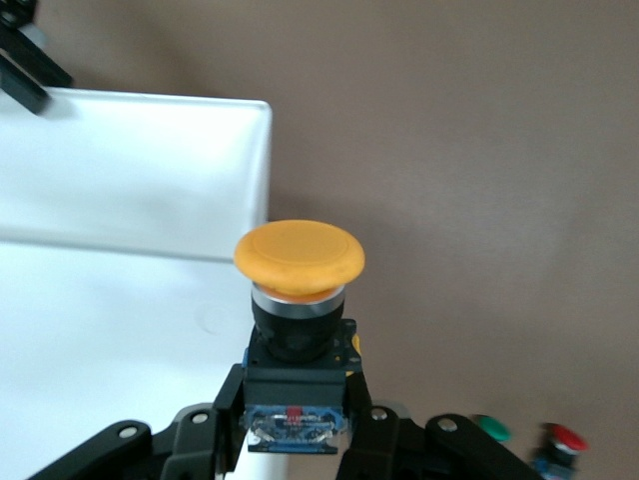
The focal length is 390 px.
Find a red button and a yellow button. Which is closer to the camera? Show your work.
Red button: at (564, 435), depth ≈ 48.1 cm
Yellow button: at (294, 257), depth ≈ 11.1 cm
Comparison: 11.1 < 48.1
Answer: yellow button
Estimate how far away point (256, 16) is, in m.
0.444
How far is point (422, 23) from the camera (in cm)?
44.3
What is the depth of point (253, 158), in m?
0.260
